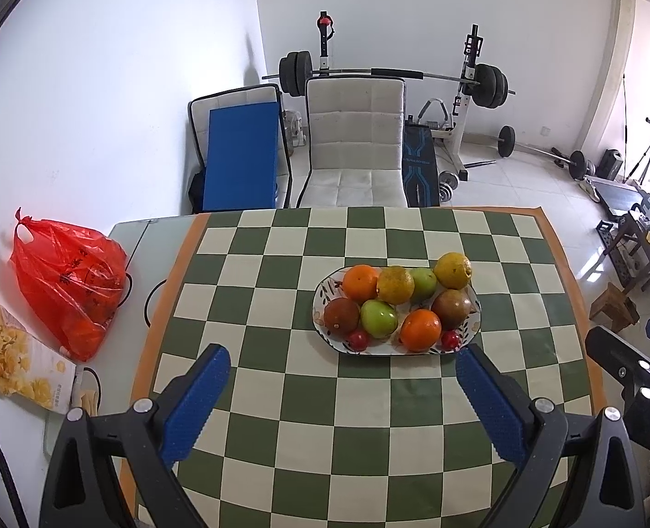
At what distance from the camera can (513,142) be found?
1.762 meters

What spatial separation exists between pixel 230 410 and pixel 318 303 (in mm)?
220

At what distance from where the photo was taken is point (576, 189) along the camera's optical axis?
1.708m

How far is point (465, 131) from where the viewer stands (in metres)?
2.029

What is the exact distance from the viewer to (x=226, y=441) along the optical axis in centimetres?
33.9

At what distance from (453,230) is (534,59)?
2263 millimetres

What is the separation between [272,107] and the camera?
93.8 cm

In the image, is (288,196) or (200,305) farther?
(288,196)

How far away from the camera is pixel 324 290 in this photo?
0.458 meters

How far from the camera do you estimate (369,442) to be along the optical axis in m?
0.329

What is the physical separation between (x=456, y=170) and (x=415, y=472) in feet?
6.627

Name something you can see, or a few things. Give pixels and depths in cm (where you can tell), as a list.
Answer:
- oval patterned plate (474, 317): 40.1 cm
- red plastic bag (70, 283)
- green-and-cream checkered tablecloth (293, 433): 34.5 cm

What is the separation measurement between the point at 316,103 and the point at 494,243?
0.846 m

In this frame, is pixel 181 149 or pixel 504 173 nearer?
pixel 181 149

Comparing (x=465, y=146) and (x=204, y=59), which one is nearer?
(x=204, y=59)

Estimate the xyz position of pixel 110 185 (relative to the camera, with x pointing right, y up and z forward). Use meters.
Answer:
(-0.636, 0.228, 0.625)

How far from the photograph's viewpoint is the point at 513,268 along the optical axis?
0.474 metres

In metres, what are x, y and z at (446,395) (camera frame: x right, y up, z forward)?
(0.177, -0.196, 0.356)
